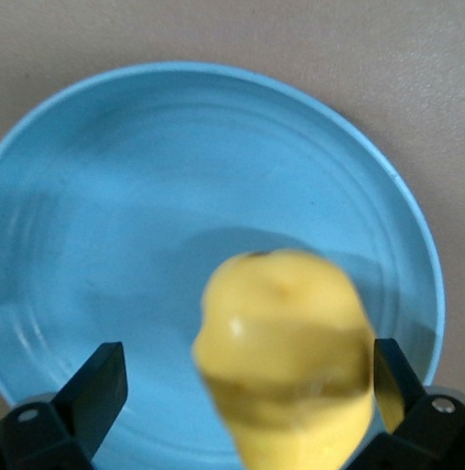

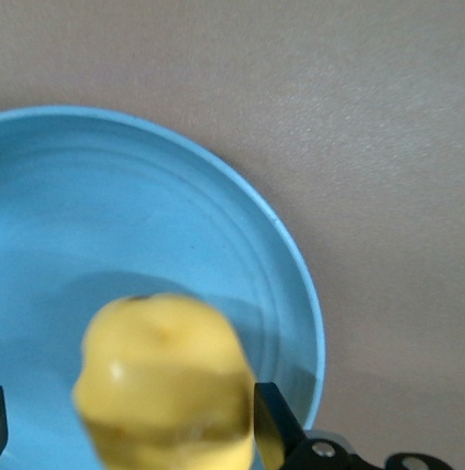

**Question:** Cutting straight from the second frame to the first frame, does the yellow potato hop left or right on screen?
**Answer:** right

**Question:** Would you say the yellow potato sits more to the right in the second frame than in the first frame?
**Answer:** no

